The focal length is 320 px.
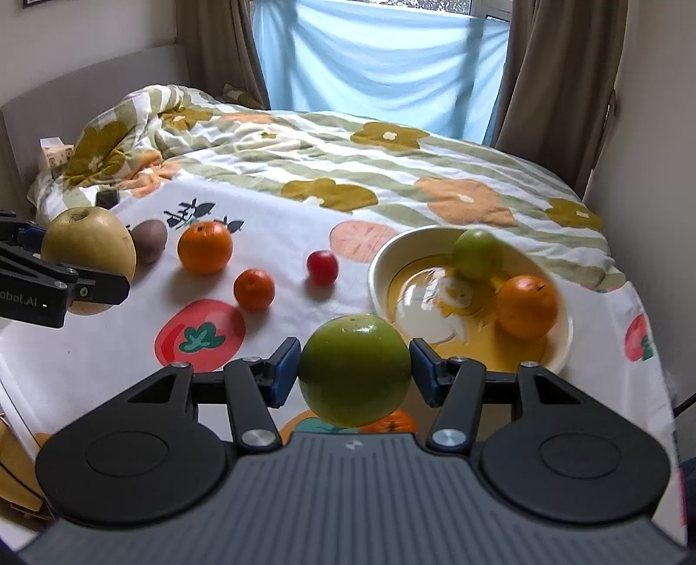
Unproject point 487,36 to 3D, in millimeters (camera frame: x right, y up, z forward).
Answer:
(630, 1074, 1118)

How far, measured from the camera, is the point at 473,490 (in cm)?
4.1

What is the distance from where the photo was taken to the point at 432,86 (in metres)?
1.360

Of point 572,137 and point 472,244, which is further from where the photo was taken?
point 572,137

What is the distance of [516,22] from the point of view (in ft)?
3.071

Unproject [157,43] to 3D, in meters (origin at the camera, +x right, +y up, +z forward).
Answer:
(-1.034, 1.201, 1.175)

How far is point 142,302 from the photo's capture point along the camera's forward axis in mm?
270

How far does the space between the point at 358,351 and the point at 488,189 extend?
93.5 centimetres

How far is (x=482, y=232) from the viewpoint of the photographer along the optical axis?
311 millimetres

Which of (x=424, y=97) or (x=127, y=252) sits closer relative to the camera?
(x=127, y=252)

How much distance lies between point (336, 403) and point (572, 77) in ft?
5.020

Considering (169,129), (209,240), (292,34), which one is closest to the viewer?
(209,240)

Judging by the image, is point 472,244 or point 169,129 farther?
point 169,129

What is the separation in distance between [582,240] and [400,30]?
1239 millimetres

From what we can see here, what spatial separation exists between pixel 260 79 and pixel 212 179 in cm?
100.6

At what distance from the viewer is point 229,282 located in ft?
0.995

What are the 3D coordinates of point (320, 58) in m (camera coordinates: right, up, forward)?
(-0.159, 1.077, 1.407)

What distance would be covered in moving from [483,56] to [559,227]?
0.967 metres

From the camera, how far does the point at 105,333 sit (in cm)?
23.5

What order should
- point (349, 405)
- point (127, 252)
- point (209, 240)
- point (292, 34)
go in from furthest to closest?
point (292, 34) → point (209, 240) → point (127, 252) → point (349, 405)

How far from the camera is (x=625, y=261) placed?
32.10 inches

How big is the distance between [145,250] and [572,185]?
158.5 cm

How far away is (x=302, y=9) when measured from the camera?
4.093ft
